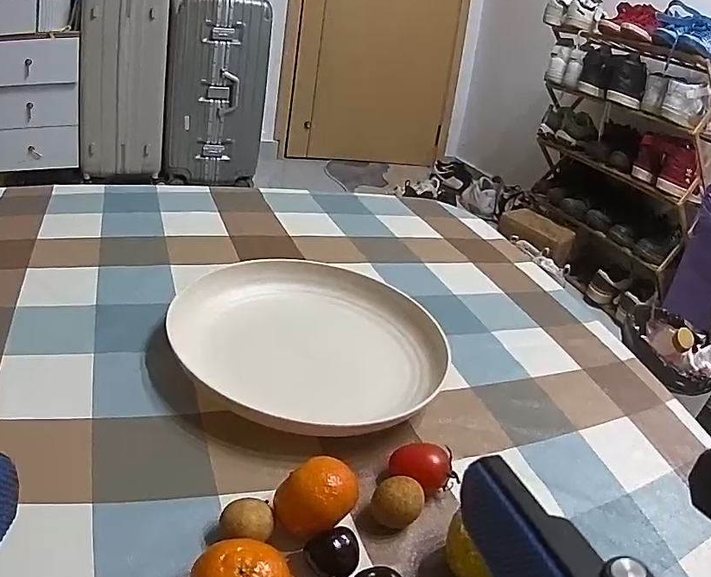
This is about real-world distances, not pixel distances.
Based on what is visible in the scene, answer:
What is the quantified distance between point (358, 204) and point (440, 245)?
134 mm

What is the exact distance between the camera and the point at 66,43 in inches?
57.21

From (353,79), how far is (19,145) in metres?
1.630

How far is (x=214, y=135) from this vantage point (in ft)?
5.974

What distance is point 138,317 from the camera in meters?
0.382

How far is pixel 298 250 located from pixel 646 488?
0.391 m

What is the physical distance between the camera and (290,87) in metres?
2.433

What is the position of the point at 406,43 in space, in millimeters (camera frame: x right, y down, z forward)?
(314, -1259, 2561)

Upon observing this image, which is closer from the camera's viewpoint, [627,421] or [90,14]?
[627,421]

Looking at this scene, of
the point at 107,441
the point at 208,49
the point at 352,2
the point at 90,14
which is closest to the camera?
the point at 107,441

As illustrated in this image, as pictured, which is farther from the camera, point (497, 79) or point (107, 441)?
point (497, 79)

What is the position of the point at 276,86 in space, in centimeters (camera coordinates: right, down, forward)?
(-34.5, -96.7, 240.2)

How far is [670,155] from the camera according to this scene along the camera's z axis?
4.758 ft

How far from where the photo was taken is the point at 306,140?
260.9cm

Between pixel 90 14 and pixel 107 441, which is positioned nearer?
pixel 107 441

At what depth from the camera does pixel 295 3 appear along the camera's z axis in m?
2.221

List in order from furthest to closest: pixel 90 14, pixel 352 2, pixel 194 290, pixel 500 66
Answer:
pixel 500 66 > pixel 352 2 > pixel 90 14 > pixel 194 290

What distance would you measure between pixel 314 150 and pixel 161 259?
229.2 cm

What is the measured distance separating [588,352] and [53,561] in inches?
18.38

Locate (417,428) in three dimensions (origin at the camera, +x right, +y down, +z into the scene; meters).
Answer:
(0.043, 0.090, 0.339)

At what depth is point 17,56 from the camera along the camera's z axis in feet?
4.567

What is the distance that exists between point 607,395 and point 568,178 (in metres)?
1.770

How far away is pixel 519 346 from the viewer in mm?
461
